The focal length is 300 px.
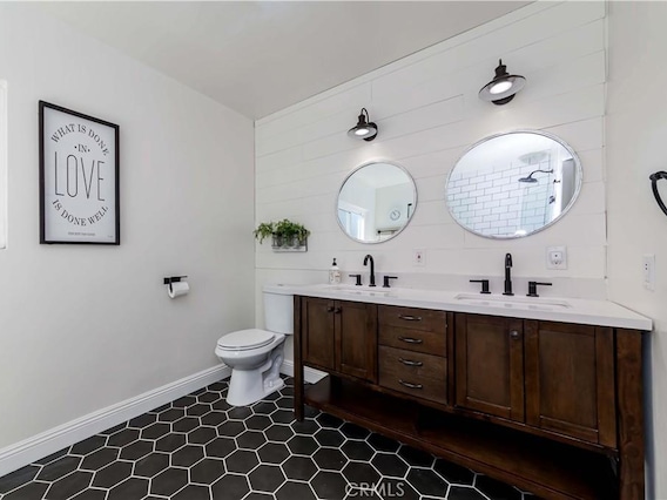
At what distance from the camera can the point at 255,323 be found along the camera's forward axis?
3.00 m

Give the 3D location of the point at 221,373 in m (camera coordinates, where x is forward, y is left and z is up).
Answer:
(2.67, 1.01, -1.11)

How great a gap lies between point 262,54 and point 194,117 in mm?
810

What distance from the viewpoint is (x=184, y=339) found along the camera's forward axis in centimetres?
239

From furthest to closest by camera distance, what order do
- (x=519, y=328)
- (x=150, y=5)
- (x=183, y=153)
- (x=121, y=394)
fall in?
(x=183, y=153), (x=121, y=394), (x=150, y=5), (x=519, y=328)

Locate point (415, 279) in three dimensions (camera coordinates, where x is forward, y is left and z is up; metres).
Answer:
(2.12, -0.55, -0.21)

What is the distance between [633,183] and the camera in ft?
4.27

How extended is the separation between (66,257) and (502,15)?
2951 mm

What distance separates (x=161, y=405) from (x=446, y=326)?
6.90ft

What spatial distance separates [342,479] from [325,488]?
104mm

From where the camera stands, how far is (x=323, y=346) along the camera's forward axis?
1.96 meters

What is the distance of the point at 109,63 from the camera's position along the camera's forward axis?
1.95 m

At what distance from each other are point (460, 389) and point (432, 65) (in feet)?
6.55

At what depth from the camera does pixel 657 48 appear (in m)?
1.08

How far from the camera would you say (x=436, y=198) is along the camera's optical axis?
2.06m

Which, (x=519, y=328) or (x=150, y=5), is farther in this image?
(x=150, y=5)

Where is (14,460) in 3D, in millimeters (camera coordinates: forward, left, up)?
(1520, 1683, -1112)

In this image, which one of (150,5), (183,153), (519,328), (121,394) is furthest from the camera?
(183,153)

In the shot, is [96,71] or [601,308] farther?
[96,71]

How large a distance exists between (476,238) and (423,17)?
1351 millimetres

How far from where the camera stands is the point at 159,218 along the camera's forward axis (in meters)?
2.23

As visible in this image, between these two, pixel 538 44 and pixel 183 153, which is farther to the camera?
pixel 183 153

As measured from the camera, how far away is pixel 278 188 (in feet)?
9.40
